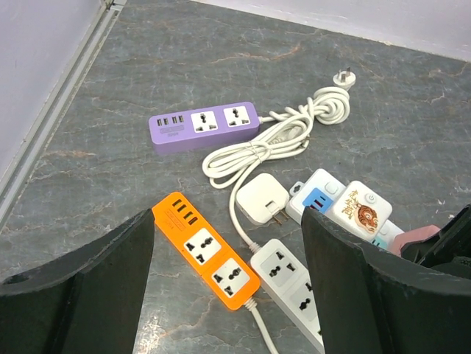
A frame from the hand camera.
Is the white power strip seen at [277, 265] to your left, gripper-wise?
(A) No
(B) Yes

A

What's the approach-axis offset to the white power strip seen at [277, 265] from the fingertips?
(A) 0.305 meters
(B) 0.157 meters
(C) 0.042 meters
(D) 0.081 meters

D

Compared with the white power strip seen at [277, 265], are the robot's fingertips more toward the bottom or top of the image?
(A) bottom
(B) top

B

